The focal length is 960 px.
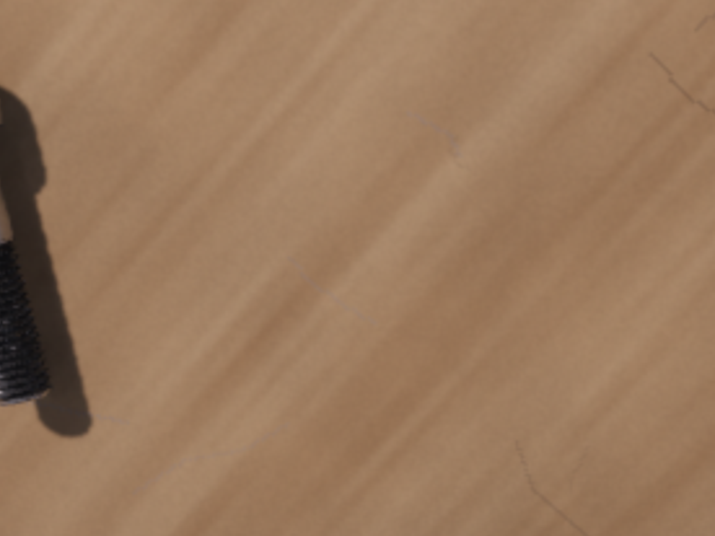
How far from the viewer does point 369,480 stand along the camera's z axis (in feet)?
0.490

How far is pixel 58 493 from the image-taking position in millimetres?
158

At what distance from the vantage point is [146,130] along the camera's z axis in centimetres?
14.5

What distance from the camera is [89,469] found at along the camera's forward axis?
15.6cm

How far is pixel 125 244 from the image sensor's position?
149 mm

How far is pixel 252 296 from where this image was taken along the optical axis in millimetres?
147

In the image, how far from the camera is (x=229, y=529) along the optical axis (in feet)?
0.507

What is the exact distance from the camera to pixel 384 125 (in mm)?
139
